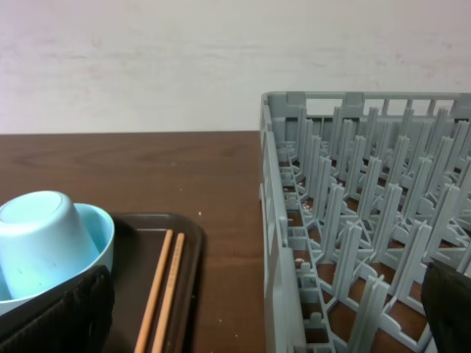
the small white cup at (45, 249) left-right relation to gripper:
left
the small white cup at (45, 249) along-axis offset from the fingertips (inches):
5.0
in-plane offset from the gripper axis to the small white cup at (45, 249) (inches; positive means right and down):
(-6.6, 3.3)
